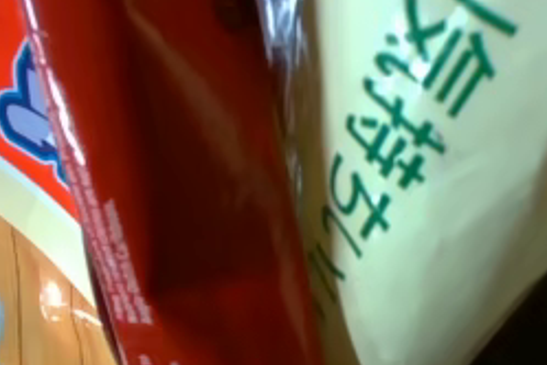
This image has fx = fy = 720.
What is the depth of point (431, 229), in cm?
5.8
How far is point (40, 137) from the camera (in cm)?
7.5
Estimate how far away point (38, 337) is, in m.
0.088
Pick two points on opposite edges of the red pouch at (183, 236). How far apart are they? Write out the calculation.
Physical span ~ 1.8 cm
Endpoints: (95, 260), (290, 208)
Span in the image = sqrt((290 - 95)**2 + (260 - 208)**2) = 202 px
